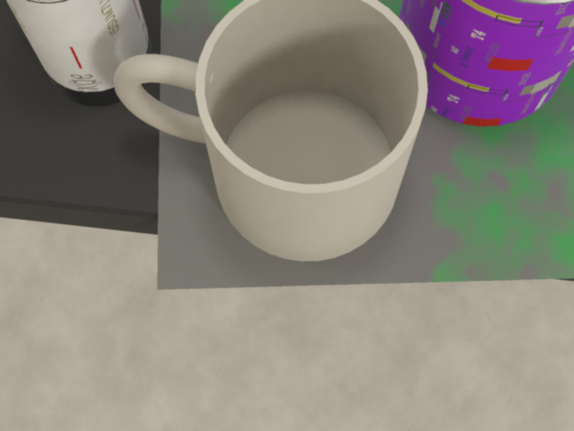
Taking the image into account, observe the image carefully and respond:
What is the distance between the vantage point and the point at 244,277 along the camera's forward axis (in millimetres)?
386

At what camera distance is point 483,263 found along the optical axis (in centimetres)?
38.7

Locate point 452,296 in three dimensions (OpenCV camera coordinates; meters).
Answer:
(0.214, 0.105, 1.229)

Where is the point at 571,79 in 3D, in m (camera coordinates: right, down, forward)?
(0.124, -0.059, 0.412)

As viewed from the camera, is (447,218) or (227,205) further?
(447,218)

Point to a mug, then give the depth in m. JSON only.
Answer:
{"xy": [297, 118], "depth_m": 0.403}

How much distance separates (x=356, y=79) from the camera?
383 mm

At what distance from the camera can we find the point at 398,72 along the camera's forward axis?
13.55 inches

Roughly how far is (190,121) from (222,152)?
7.3 cm

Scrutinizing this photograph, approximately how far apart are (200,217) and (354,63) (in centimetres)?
9.0

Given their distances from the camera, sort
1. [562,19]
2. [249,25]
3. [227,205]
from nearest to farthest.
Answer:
1. [562,19]
2. [249,25]
3. [227,205]

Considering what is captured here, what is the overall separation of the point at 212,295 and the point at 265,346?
0.313 feet

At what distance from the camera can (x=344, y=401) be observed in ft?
3.90

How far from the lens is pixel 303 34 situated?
35.8 centimetres

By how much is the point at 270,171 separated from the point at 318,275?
48mm

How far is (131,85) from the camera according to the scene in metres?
0.34

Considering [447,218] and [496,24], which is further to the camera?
[447,218]

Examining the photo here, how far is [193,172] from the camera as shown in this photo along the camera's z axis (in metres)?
0.40
